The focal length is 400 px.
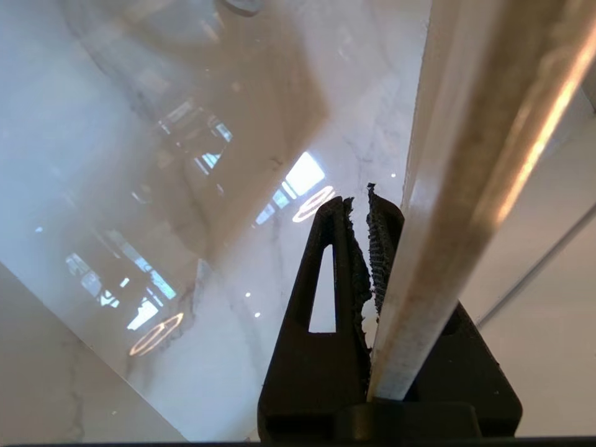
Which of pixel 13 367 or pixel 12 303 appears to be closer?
pixel 13 367

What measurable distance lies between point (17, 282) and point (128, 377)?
0.339 ft

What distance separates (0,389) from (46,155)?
0.498 ft

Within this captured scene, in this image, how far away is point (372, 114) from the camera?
335 millimetres

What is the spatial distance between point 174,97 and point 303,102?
97mm

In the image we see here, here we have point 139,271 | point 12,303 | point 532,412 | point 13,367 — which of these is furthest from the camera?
point 139,271

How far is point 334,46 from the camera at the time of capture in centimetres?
32.2

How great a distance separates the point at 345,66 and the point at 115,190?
0.202m

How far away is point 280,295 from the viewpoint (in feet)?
1.095

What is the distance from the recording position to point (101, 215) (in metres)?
0.297

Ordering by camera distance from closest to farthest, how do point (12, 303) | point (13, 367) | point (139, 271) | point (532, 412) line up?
1. point (532, 412)
2. point (13, 367)
3. point (12, 303)
4. point (139, 271)

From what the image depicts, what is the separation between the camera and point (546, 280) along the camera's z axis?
27.0 centimetres

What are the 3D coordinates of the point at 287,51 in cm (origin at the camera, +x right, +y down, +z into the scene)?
(-0.8, -13.4, 31.3)

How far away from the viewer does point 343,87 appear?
0.326 meters

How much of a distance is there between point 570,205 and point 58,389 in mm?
394

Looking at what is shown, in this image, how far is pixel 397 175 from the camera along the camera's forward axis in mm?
346

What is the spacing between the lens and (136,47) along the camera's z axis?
0.289 m

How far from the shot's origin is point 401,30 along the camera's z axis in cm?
33.3

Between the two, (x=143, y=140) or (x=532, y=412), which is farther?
(x=143, y=140)

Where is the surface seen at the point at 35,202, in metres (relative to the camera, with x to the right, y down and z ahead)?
(-0.182, -0.014, 0.287)

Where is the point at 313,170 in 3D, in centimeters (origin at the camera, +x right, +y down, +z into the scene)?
(1.3, -4.3, 32.9)

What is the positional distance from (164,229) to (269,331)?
11.8cm

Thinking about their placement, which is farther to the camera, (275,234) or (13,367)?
(275,234)
